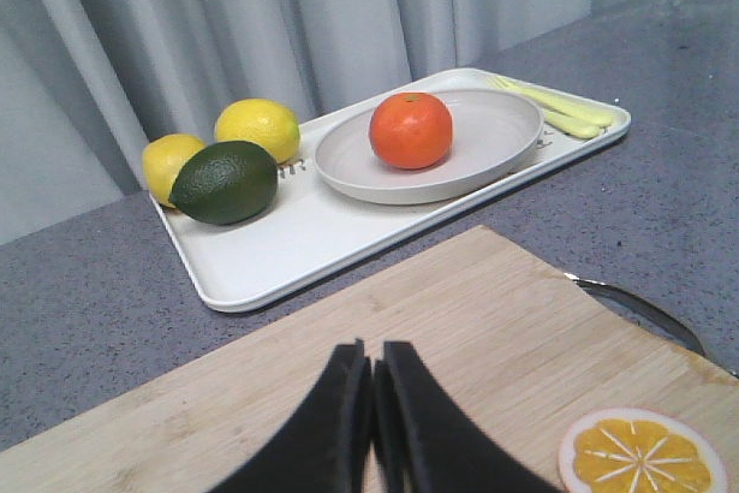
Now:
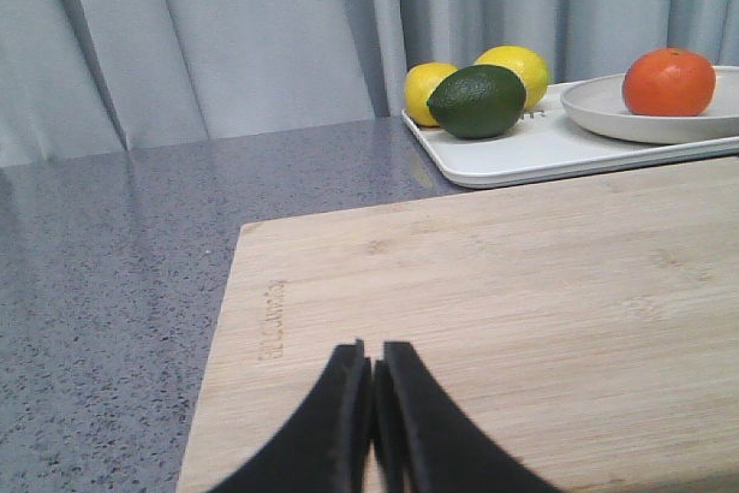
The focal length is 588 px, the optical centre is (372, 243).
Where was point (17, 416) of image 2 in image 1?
out of view
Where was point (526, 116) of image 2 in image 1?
[287, 170]
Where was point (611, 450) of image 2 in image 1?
out of view
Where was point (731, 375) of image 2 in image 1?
out of view
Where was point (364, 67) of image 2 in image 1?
[93, 144]
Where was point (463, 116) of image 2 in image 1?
[213, 208]
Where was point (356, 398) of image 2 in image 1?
on the gripper
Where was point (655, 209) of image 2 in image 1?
[416, 335]
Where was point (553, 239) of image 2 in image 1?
hidden
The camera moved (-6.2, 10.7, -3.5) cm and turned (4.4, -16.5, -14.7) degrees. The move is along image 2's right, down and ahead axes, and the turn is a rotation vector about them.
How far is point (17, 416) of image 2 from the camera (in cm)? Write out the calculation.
In image 1: out of view, so can't triangulate
Depth by eye ~ 24.9 cm
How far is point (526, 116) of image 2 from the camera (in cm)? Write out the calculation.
In image 1: (287, 170)
Lens distortion: small
Corrected for the turn = (287, 170) rotated by (-4.4, 16.5, 14.7) degrees = (471, 218)
Disparity in y = 218 - 116 = 102 px
Pixels from centre = 218 - 243 = -25 px
Depth = (focal length * move down - pixels from centre * move ahead) / disparity = (588 * 10.7 - (-25) * (-3.5)) / 102 = (6291.6 - 87.5) / 102 = 6204.1 / 102 = 60.8 cm
